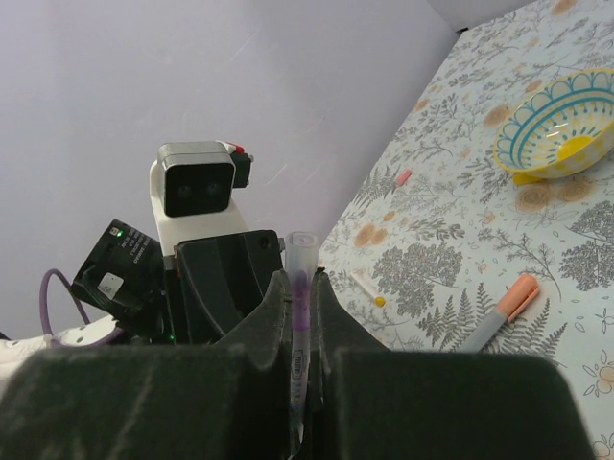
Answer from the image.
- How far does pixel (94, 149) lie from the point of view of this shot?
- 61.4 cm
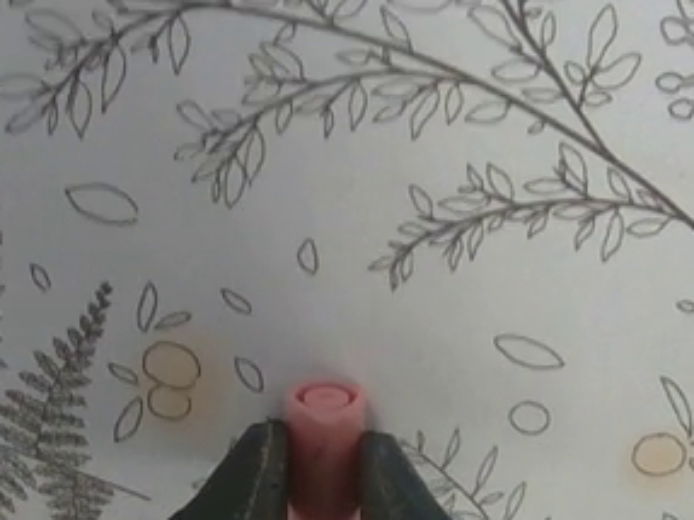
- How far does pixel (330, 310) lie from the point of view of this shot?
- 14.2 cm
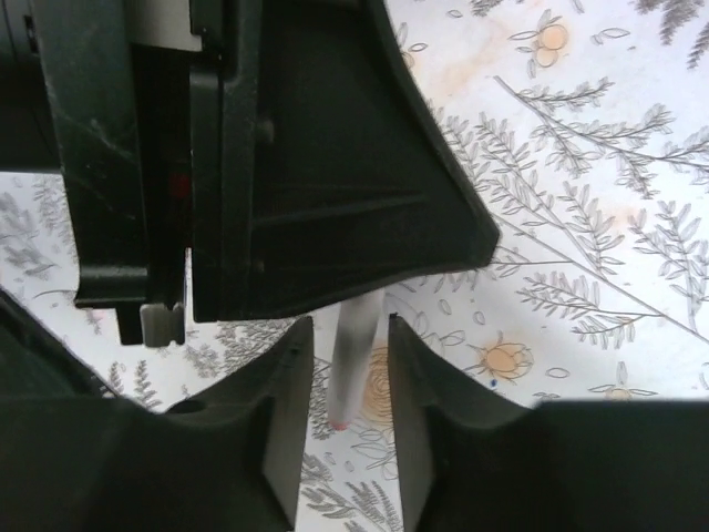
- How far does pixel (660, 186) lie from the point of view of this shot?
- 16.7 cm
